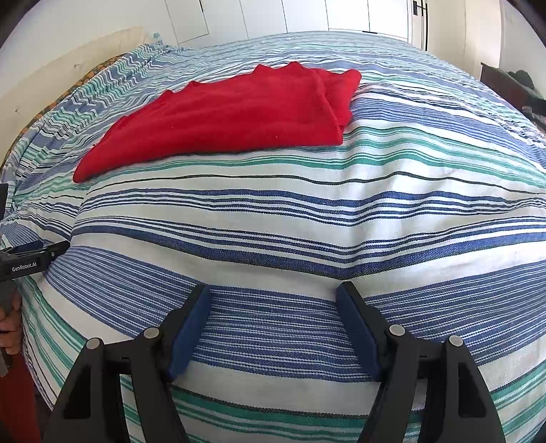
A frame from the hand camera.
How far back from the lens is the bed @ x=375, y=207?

About 10.9 centimeters from the camera.

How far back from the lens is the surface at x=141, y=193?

About 15.0 centimeters from the camera.

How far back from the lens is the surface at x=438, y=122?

About 15.8 centimeters from the camera.

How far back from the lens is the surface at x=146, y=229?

About 12.8 centimeters from the camera.

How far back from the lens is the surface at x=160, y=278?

About 10.8 centimeters from the camera.

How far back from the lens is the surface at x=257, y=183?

About 13.8 centimeters from the camera.

